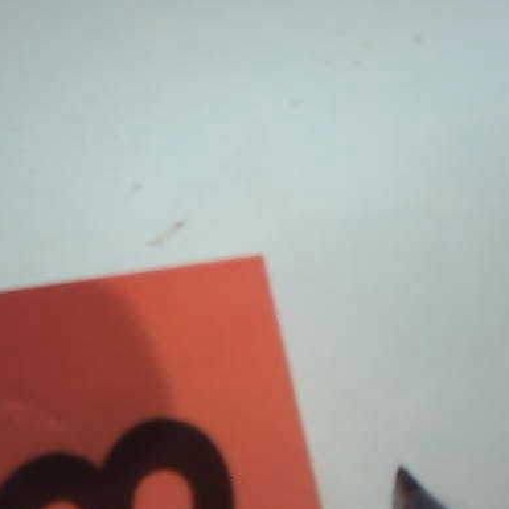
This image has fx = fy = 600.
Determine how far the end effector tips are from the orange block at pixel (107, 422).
about 0.023 m
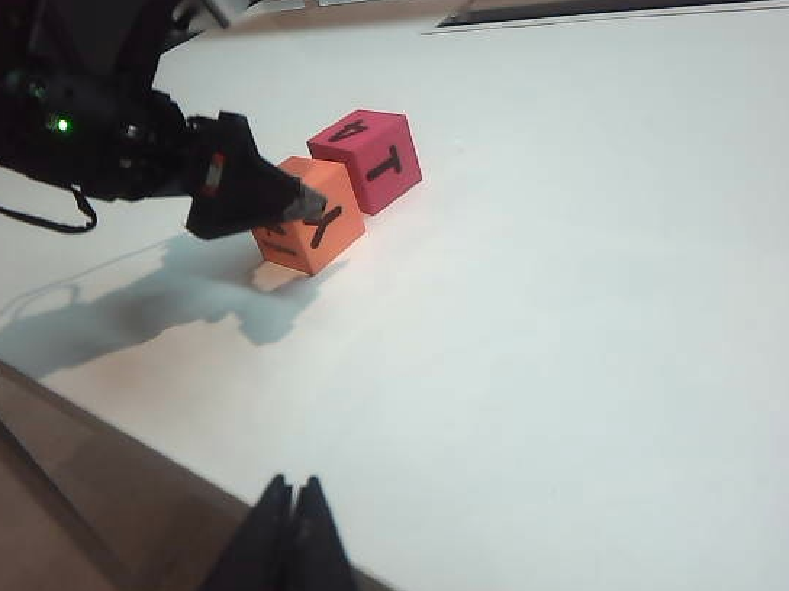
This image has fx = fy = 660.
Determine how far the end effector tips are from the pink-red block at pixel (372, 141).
about 0.344 m
